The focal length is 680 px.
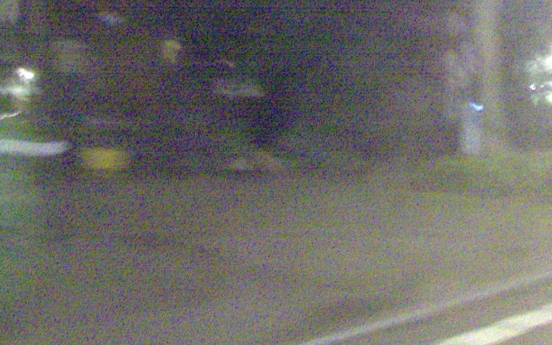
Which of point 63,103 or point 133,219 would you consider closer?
point 133,219

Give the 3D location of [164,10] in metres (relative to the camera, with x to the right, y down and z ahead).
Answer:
(-2.53, -3.56, 15.33)

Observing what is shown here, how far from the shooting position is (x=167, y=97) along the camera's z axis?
2192 centimetres

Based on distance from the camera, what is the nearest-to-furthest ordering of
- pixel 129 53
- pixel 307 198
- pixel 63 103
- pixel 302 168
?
pixel 307 198, pixel 302 168, pixel 129 53, pixel 63 103

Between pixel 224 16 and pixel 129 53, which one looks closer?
pixel 224 16

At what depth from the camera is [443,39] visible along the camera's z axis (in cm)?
1738

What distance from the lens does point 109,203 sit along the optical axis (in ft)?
34.5

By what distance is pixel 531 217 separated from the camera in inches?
379

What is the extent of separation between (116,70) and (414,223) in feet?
48.6

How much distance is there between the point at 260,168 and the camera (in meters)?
15.0

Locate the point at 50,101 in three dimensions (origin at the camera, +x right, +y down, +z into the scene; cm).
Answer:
(-848, -258, 2577)

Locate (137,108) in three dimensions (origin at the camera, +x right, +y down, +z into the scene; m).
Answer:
(-4.41, -1.99, 21.75)

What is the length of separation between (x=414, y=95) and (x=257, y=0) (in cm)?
1106

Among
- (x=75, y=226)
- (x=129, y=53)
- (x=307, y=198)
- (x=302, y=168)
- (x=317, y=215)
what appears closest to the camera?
(x=75, y=226)

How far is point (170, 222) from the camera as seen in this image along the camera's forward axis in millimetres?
8942

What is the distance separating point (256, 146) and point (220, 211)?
6732 mm

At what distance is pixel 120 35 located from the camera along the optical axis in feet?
70.5

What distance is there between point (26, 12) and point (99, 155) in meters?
24.5

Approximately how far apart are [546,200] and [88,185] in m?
8.00

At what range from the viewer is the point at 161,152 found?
18180 mm

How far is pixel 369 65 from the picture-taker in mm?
16128

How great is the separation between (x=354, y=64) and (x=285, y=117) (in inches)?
99.0

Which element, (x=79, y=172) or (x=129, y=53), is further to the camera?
(x=129, y=53)
